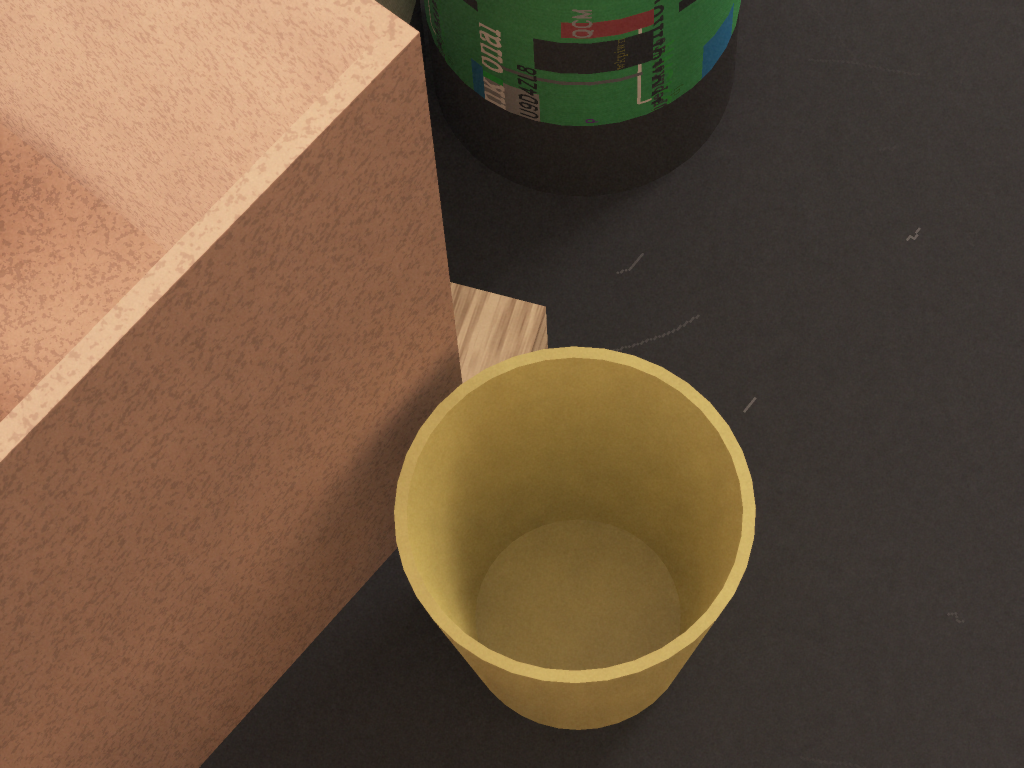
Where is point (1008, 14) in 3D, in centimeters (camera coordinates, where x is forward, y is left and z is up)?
(77.3, -14.5, 10.8)

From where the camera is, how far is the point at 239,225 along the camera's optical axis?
1.662ft

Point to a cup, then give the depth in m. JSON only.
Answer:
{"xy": [575, 529], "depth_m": 0.707}

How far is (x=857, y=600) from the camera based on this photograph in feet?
2.30

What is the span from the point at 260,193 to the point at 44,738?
0.494 ft

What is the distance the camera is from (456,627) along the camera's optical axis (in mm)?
618

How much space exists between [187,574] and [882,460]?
0.696 feet

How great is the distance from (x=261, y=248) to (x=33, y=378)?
22.8 cm

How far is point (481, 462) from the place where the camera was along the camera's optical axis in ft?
2.19

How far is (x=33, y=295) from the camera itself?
2.436ft

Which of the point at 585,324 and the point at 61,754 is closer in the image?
the point at 61,754

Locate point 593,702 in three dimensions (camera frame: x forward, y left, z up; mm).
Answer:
(643, -20, -77)

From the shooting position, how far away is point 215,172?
2.166 ft

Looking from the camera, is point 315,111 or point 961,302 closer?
point 315,111

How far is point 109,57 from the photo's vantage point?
0.65 metres

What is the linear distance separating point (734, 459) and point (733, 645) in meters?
0.08

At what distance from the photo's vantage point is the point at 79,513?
20.77 inches

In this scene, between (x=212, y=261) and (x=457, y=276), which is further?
(x=457, y=276)
